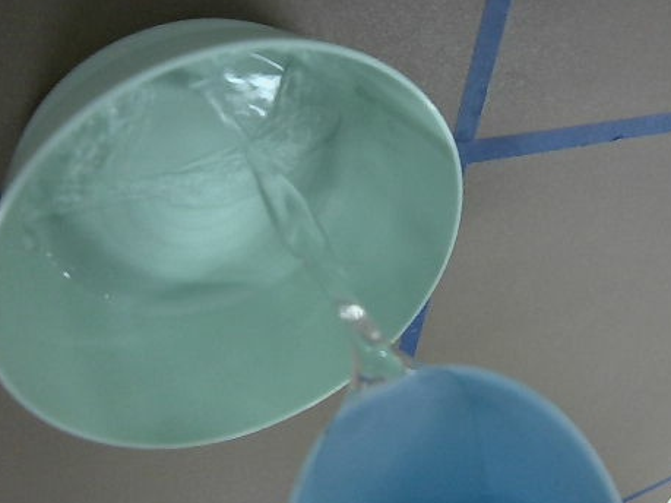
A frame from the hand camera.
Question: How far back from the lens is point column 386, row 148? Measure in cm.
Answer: 18.8

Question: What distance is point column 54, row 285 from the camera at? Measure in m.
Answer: 0.181

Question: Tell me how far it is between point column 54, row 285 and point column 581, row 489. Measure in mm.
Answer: 143

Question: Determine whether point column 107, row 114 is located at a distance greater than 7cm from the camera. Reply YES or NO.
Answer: YES

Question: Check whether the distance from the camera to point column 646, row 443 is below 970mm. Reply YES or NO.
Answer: YES

